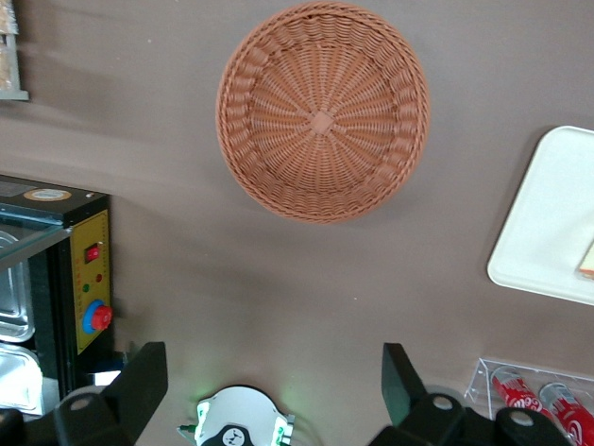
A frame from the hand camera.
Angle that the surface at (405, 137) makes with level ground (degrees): 54 degrees
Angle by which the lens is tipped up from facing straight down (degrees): 19 degrees
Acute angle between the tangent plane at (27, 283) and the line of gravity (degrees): 60 degrees
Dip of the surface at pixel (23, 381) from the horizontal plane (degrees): 4 degrees
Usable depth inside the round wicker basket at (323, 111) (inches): 1.8 inches
